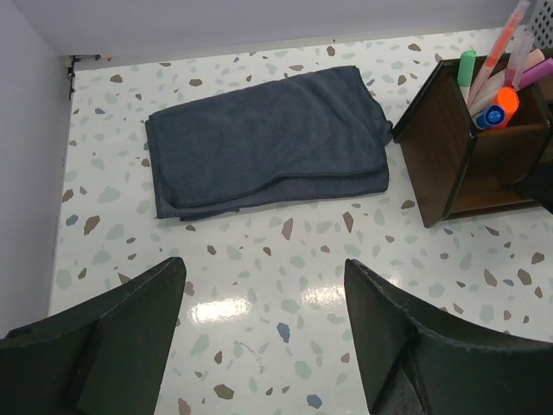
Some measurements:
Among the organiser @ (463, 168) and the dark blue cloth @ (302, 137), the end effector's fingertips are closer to the organiser.
